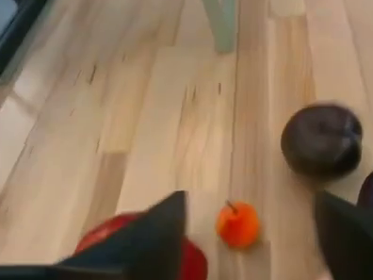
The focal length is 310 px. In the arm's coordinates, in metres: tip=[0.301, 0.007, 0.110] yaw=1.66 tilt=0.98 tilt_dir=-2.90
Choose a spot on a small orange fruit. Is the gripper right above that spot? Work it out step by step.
Small orange fruit: at (237, 224)
Where the gripper would land: (283, 279)
Gap right in the image ≈ -0.025 m
Gap up in the image ≈ 0.030 m
Image right, in the arm's axes = (cos(yaw), sin(yaw)) = (cos(1.66), sin(1.66)) = (-0.089, 0.996)
Image up, in the arm's axes = (-sin(yaw), cos(yaw)) = (-0.996, -0.089)
Move = gap right * image right + gap up * image up = -0.025 * (-0.089, 0.996) + 0.030 * (-0.996, -0.089) = (-0.028, -0.028) m
New position = tip + move = (0.301, 0.007) + (-0.028, -0.028) = (0.273, -0.021) m
Length of the move = sqrt((-0.028)^2 + (-0.028)^2) = 0.040 m
Lined up (within 0.02 m)? 0.040 >= 0.02, so no
